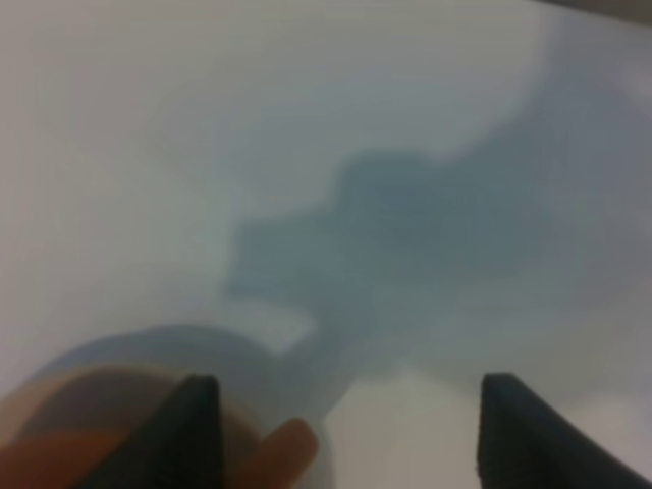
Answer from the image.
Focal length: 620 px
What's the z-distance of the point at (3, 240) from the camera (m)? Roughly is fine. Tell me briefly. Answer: 0.19 metres from the camera.
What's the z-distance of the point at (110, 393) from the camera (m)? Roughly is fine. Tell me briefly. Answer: 0.19 metres from the camera.
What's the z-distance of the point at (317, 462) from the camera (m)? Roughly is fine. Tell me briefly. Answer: 0.18 metres from the camera.
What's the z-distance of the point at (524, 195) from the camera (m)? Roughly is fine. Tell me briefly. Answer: 0.18 metres from the camera.
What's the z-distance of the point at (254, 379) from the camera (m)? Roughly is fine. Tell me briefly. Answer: 0.18 metres from the camera.
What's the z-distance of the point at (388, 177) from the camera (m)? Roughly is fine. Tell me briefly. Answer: 0.18 metres from the camera.
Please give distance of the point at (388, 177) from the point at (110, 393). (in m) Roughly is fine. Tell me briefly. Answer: Roughly 0.10 metres.
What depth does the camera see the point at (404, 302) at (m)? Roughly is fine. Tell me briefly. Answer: Approximately 0.18 metres.
